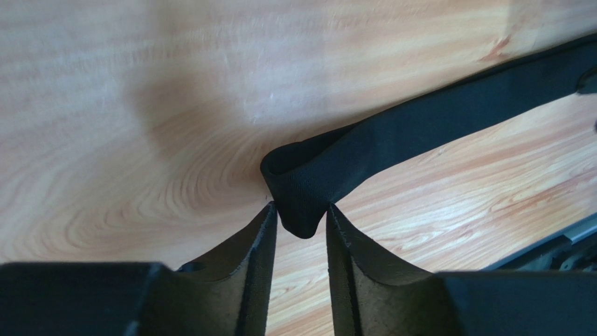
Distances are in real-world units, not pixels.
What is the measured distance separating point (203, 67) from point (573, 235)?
16.74 inches

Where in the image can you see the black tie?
(434, 119)

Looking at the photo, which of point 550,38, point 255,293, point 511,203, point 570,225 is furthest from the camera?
point 570,225

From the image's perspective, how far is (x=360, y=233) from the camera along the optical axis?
10.4 cm

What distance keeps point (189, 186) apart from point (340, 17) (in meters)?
0.104

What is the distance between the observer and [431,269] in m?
0.253

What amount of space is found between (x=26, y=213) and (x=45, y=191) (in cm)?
1.2

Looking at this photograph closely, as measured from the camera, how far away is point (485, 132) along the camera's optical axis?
0.680 feet

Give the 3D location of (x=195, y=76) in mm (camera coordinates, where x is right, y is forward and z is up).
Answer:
(-44, 123, 38)

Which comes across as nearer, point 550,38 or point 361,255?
point 361,255

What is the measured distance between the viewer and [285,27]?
12.8cm

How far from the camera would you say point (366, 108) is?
0.529 ft

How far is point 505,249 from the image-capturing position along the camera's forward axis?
29.2 cm

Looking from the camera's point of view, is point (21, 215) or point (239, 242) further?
point (21, 215)

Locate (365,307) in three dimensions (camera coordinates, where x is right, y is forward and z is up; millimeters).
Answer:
(11, 52, -24)

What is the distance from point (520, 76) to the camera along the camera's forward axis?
18.9cm

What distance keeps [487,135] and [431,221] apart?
72 mm

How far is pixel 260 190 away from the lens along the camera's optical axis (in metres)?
0.157
